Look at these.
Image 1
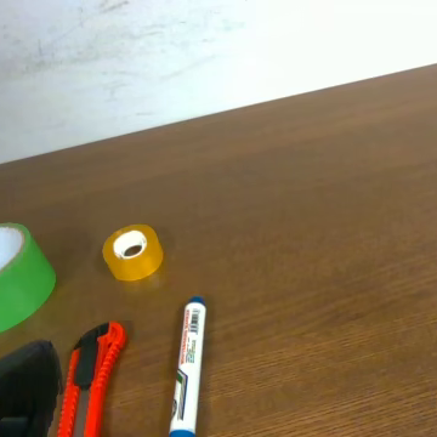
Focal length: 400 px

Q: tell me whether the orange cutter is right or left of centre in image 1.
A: Left
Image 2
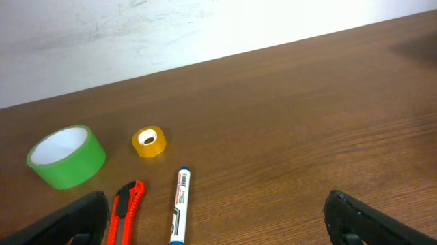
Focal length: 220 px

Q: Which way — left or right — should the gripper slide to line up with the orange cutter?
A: Left
